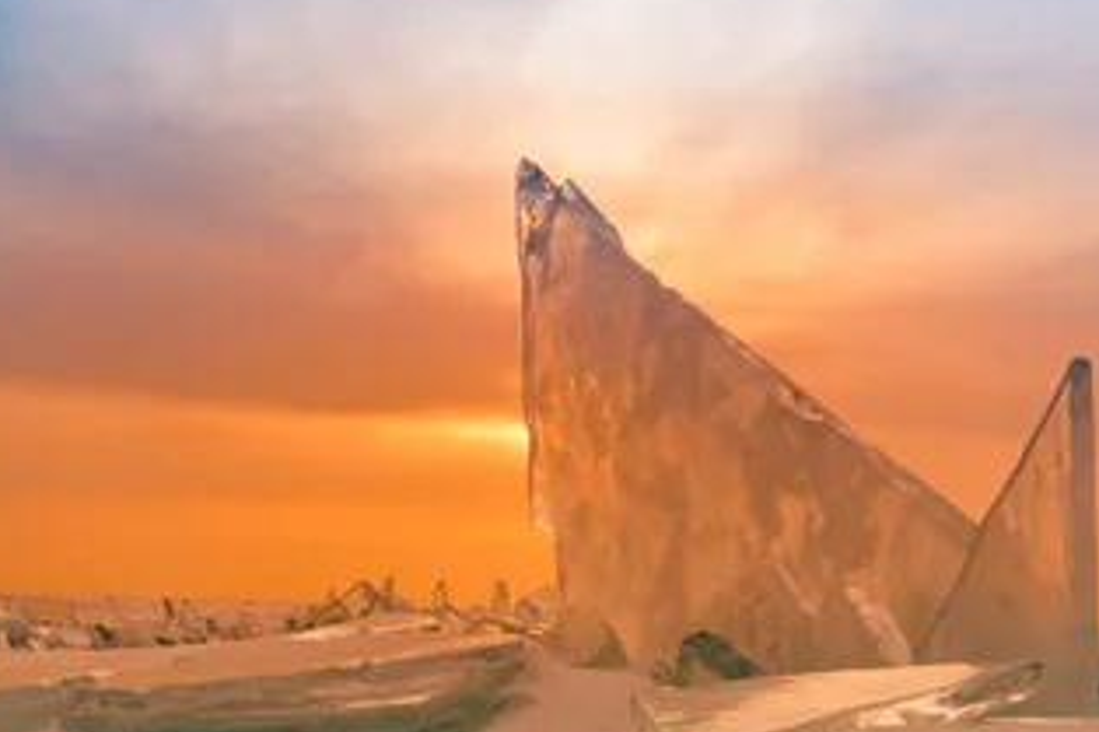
**Question:** What depth would a depth sensor at the camera report for the large triangular ice shard at (708, 471)? Answer in a sentence.
**Answer:** Seen from the camera, the large triangular ice shard at (708, 471) lies at a depth of 4.75 meters.

